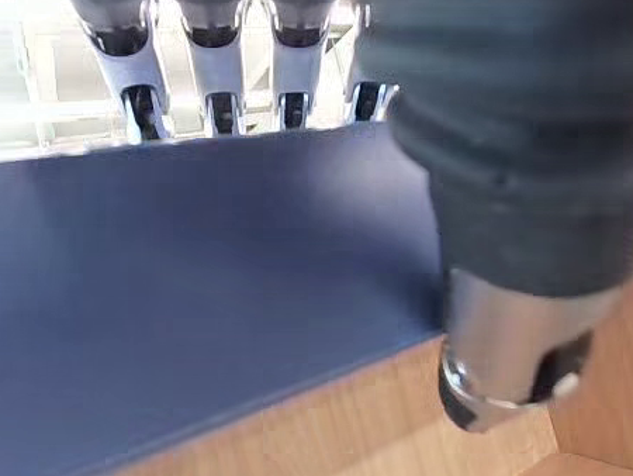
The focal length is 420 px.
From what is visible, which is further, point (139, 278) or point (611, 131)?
point (139, 278)

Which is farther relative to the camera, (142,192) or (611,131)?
(142,192)

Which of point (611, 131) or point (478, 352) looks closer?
point (611, 131)

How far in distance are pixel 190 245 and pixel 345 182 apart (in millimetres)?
40

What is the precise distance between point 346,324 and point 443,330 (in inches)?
0.83

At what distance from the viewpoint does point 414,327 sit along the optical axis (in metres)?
0.10

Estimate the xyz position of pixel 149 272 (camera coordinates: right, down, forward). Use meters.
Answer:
(-0.031, 0.006, 0.078)

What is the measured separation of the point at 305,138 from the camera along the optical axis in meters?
0.10

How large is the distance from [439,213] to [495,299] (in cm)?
1.7

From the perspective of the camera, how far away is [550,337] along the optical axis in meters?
0.08

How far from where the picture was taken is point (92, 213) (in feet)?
0.25

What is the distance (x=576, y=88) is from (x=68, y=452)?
0.08 m

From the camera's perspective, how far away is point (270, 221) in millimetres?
91

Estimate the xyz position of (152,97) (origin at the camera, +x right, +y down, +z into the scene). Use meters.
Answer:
(-0.048, -0.041, 0.121)

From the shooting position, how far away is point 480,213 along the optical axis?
0.06 meters

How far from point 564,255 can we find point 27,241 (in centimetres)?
8.6

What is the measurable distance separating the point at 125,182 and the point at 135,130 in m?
0.04

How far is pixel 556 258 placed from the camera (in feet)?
0.21

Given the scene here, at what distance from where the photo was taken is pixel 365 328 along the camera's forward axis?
0.301 ft

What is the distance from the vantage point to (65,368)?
67 mm

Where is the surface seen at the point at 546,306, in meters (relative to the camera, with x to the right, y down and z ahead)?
(0.035, 0.010, 0.071)
